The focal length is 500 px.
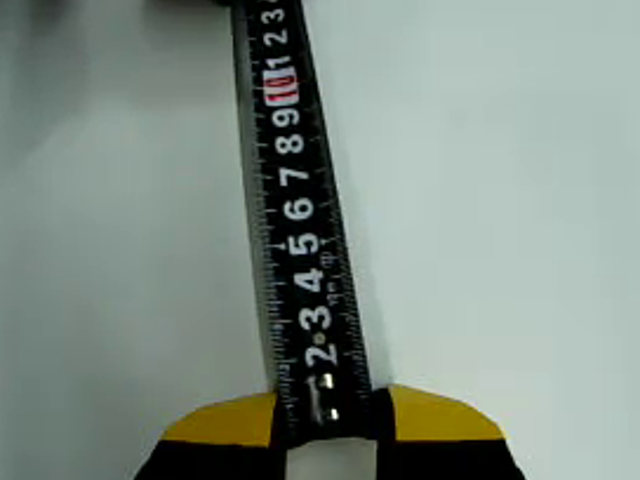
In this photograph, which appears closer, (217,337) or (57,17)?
(217,337)

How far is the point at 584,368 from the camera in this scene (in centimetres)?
13.5

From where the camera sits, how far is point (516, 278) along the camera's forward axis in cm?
14.2

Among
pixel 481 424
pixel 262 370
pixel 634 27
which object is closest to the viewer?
pixel 481 424

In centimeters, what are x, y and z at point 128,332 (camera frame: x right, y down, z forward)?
(-5.7, 3.0, 14.1)

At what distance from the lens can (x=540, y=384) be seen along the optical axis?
13.5 cm

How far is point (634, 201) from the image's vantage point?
145mm

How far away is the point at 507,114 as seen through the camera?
0.503ft

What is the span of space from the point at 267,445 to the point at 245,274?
0.06m

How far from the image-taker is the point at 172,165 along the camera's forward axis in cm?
15.2

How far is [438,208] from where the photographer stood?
147 millimetres

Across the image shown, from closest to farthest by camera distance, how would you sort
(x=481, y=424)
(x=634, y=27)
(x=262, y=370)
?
(x=481, y=424), (x=262, y=370), (x=634, y=27)

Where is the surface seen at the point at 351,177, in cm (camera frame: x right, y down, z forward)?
(1.0, -1.9, 15.0)

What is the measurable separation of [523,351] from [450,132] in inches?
2.84

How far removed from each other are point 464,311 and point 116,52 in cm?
14.8

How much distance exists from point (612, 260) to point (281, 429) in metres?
0.11

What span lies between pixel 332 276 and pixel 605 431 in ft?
0.33

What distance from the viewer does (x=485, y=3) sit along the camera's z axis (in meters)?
0.16

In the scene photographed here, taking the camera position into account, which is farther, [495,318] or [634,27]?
[634,27]

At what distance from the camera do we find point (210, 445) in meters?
0.09

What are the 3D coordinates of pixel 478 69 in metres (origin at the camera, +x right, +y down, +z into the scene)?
(0.055, -0.057, 0.157)

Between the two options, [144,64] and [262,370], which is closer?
[262,370]

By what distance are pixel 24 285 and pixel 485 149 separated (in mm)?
157
